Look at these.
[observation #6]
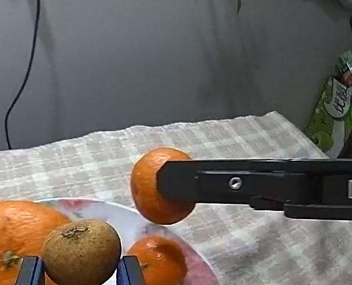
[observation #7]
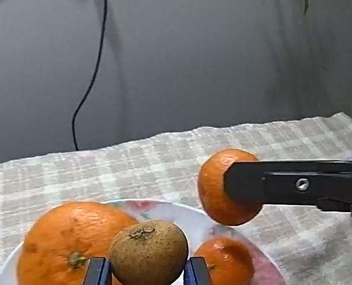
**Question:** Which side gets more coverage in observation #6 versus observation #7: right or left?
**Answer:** Right

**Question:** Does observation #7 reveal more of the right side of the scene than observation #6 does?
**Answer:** No

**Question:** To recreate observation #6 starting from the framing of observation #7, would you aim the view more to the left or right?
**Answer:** Right

